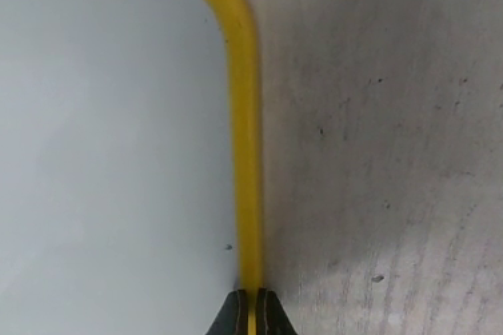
How far ahead along the tool axis is the whiteboard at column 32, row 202 from the TCP in inches? Number only. 1.2
I need to line up with the whiteboard. How far sideways in inches? 2.7 to the left
